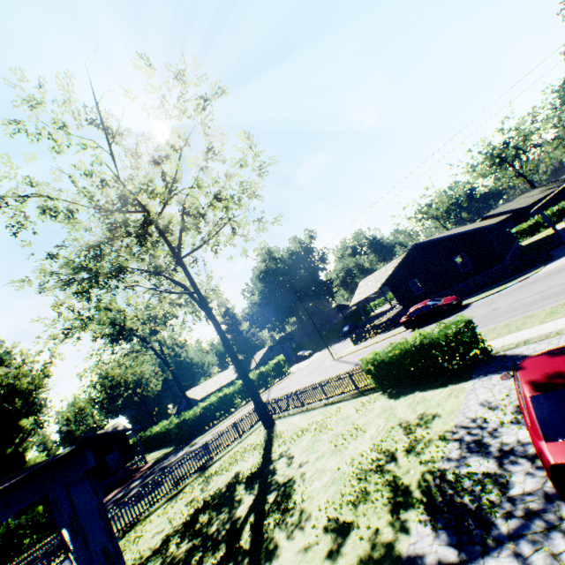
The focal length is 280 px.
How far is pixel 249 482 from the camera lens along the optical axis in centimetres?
1219

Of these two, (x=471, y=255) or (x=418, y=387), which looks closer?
(x=418, y=387)

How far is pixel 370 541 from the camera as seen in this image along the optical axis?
19.1 ft

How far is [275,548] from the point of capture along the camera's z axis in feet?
23.7

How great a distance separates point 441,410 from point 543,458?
5568 mm

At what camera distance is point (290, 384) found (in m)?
33.3

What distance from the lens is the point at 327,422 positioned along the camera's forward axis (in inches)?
551

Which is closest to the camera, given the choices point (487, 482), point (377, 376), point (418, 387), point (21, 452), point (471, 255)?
point (487, 482)

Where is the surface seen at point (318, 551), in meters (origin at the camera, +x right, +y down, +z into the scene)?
(0.80, 6.05, 6.36)

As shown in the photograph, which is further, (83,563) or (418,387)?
(418,387)

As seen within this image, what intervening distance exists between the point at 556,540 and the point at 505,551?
0.71 meters

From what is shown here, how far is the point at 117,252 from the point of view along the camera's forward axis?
19797 mm

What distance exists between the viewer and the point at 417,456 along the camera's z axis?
25.0 ft

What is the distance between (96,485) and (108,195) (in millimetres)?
17438

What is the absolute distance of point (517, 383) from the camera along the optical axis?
5.70 meters

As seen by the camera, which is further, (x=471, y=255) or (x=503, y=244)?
(x=503, y=244)

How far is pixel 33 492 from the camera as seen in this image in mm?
2867

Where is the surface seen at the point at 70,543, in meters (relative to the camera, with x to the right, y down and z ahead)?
(-7.30, 8.97, 9.72)

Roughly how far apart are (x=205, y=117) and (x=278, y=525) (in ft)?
62.5

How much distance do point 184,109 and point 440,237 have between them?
24400 mm

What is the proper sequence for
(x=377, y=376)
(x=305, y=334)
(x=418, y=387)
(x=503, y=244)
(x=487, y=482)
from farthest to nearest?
1. (x=305, y=334)
2. (x=503, y=244)
3. (x=377, y=376)
4. (x=418, y=387)
5. (x=487, y=482)

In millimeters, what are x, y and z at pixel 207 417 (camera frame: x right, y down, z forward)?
(-9358, 16888, 35438)

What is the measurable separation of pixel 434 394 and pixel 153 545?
1273 cm
